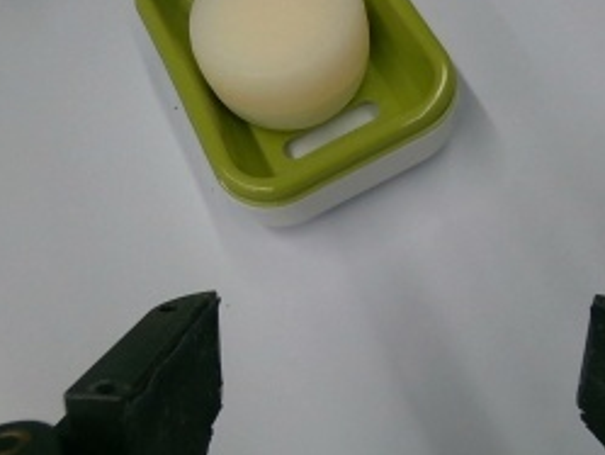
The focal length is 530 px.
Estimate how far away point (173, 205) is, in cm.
22.6
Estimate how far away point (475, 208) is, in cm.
20.8
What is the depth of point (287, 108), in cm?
19.2
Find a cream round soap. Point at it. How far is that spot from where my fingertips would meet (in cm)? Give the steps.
Where the fingertips would meet: at (390, 315), depth ≈ 11.2 cm
Cream round soap: at (278, 57), depth ≈ 18.2 cm
Ahead = object depth − fingertip depth = 18.2 − 11.2 = 7.0 cm
Right of the fingertips ≈ -3.3 cm
Down from the fingertips ≈ -8.5 cm
Distance = √(ahead² + right² + down²) = √(7.0² + (-3.3)² + (-8.5)²) = 11.5 cm
